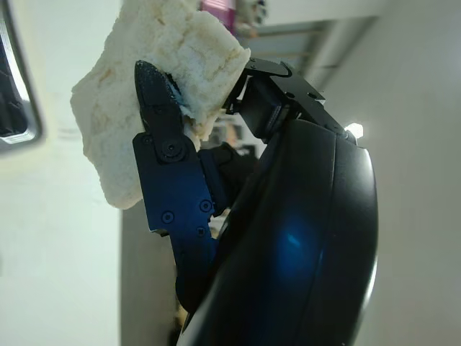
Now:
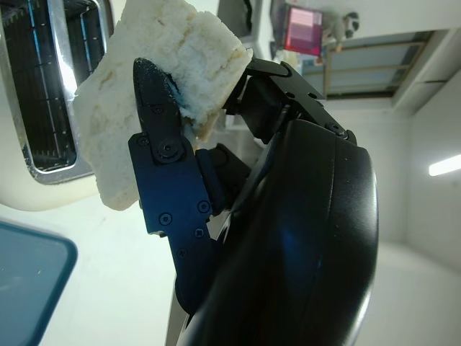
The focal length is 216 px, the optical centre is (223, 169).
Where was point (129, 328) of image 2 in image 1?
[71, 330]
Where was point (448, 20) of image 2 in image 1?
[339, 11]
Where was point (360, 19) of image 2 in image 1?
[267, 7]
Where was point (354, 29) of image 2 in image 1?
[263, 16]
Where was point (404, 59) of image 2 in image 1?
[306, 46]
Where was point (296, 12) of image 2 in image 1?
out of view
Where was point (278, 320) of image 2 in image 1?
on the gripper
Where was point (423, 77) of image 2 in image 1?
[320, 63]
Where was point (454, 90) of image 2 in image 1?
[344, 73]
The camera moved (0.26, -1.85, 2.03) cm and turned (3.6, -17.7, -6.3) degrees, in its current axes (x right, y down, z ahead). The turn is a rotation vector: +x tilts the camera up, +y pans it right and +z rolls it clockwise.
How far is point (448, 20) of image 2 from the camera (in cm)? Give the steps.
In image 1: (339, 11)
Lens distortion: too large to triangulate
Depth ≈ 194.3 cm
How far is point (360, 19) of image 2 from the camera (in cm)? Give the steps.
In image 1: (267, 7)
Lens distortion: small
With the camera's turn undone = (267, 7) rotated by (-3.6, 17.7, 6.3) degrees = (359, 18)
Shift in x = 359 - 360 = -1 px, too small to triangulate
Depth ≈ 219.8 cm
